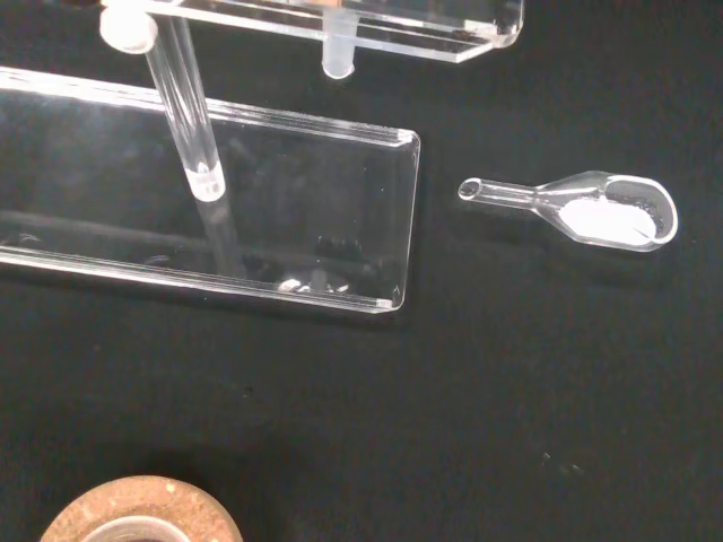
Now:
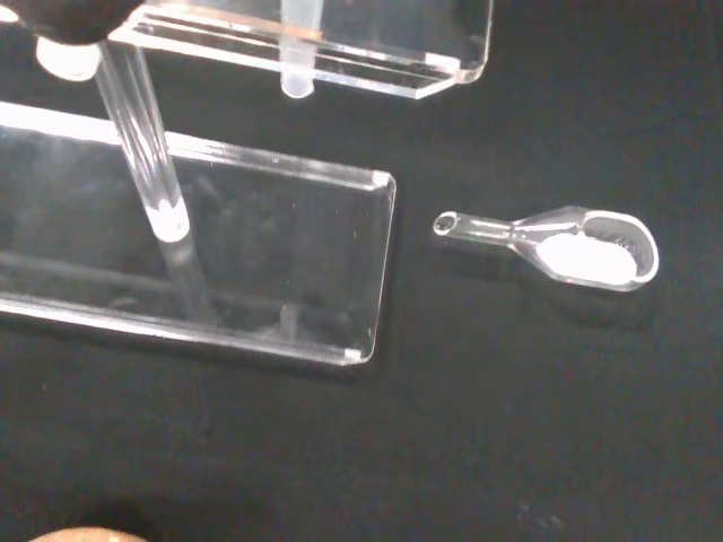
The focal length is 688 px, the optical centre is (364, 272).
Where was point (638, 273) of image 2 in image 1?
[658, 235]
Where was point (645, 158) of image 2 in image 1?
[666, 121]
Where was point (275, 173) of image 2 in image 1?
[303, 133]
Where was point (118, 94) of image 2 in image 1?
[163, 62]
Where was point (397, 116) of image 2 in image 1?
[422, 80]
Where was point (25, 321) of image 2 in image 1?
[70, 279]
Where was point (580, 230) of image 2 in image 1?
[601, 194]
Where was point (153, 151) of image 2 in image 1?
[193, 116]
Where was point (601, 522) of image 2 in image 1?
[619, 469]
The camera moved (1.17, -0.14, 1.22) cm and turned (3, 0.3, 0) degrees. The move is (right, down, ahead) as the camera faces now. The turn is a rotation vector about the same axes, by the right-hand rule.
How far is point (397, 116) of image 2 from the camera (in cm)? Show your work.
In image 1: (422, 80)
Lens distortion: small
With the camera's turn undone = (422, 80) rotated by (-3, -0.3, 0) degrees = (418, 118)
Shift in x = 418 − 397 = 21 px
Pixels from centre = 418 − 364 = 54 px
Depth = (focal length × move right − pixels from centre × move ahead) / shift = (688 × 1.17 − 54 × 1.22) / 21 = (804.96 − 65.88) / 21 = 739.08 / 21 = 35.2 cm
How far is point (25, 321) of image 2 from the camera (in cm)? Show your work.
In image 1: (70, 279)
Lens distortion: small
With the camera's turn undone = (70, 279) rotated by (-3, -0.3, 0) degrees = (65, 315)
Shift in x = 65 − 25 = 40 px
Pixels from centre = 65 − 364 = -299 px
Depth = (focal length × move right − pixels from centre × move ahead) / shift = (688 × 1.17 − (-299) × 1.22) / 40 = (804.96 − (-364.78)) / 40 = 1169.74 / 40 = 29.2 cm
